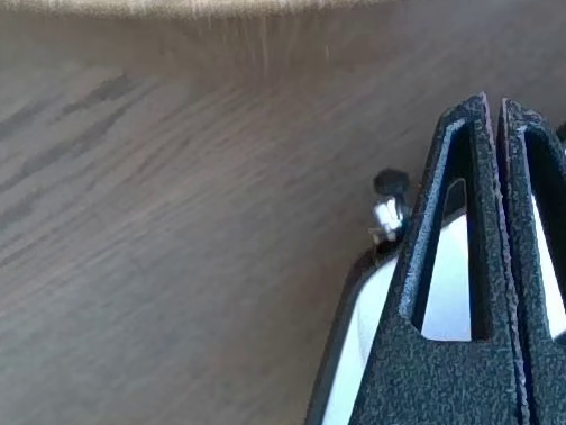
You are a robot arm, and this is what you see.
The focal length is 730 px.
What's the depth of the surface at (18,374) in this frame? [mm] The surface at (18,374) has a depth from the camera of 764 millimeters.
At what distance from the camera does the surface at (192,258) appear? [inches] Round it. The surface at (192,258) lies at roughly 29 inches from the camera.
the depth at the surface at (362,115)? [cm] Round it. In camera coordinates, the surface at (362,115) has a depth of 71 centimeters.
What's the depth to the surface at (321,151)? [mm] The depth of the surface at (321,151) is 721 millimeters.
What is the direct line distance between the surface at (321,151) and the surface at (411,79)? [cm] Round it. The real-world distance between the surface at (321,151) and the surface at (411,79) is approximately 11 centimeters.
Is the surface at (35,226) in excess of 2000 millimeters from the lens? no
